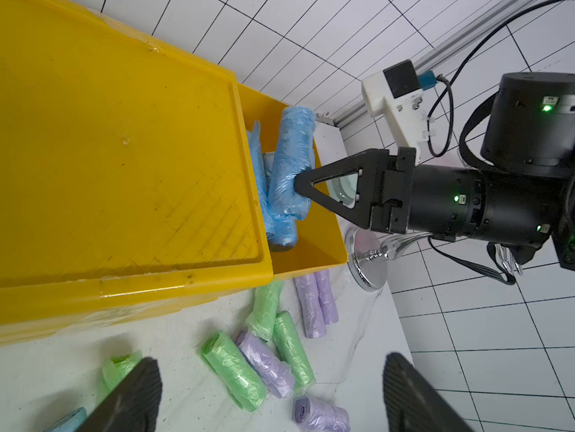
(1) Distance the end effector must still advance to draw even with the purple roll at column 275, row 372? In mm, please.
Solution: 214 mm
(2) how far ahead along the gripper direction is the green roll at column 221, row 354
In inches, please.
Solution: 7.7 in
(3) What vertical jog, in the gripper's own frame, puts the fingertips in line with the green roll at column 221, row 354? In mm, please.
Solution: Down 256 mm
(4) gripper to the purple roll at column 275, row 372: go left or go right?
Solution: Right
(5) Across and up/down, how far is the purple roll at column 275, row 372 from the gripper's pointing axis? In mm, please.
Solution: Right 16 mm; down 316 mm
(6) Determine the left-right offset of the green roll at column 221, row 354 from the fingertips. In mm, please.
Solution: Left 54 mm
